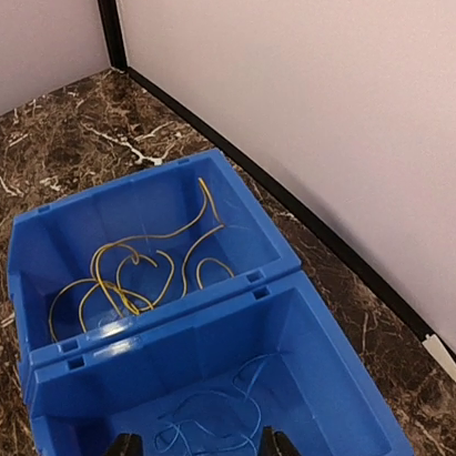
How far are the tips of the gripper jaws from the blue bin at x=56, y=240? Tell me briefly. -> About 29.5 centimetres from the blue bin at x=56, y=240.
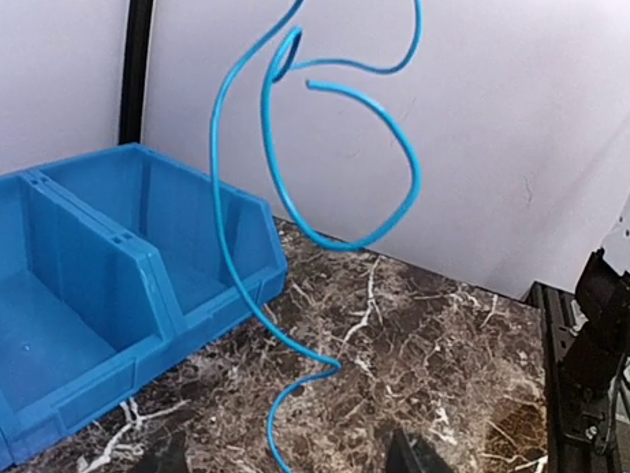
How far are the tips of the gripper jaws from the blue bin at x=49, y=298? Tell me briefly. -> About 40.5 centimetres from the blue bin at x=49, y=298.
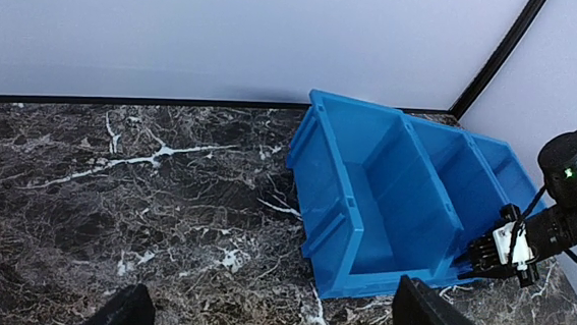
How far are the tips of the gripper jaws from the blue bin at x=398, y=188? Tell me briefly. -> About 40.0 centimetres from the blue bin.
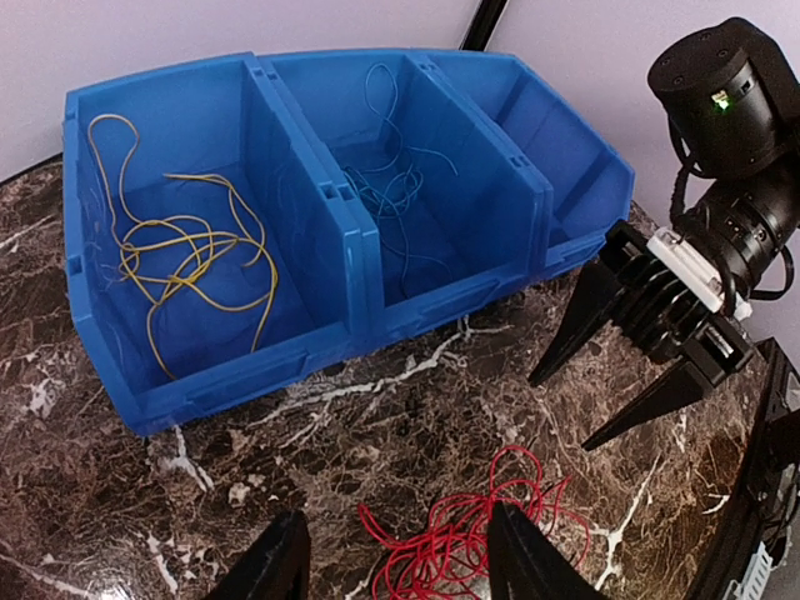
How far are the tips of the gripper jaws from the blue bin at x=206, y=115? Tell me briefly. -> About 33.4 centimetres from the blue bin at x=206, y=115.
